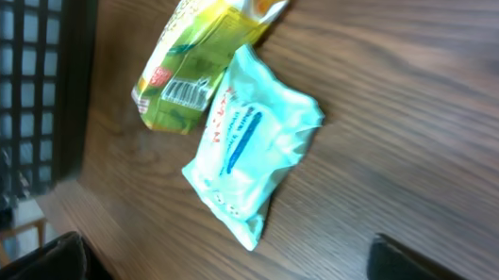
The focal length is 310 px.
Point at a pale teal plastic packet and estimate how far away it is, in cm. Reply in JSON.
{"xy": [266, 118], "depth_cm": 19.4}
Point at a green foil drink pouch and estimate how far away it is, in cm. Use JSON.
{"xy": [234, 0], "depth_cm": 18.0}
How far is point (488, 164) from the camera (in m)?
0.15
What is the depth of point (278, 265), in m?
0.23
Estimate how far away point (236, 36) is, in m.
0.20
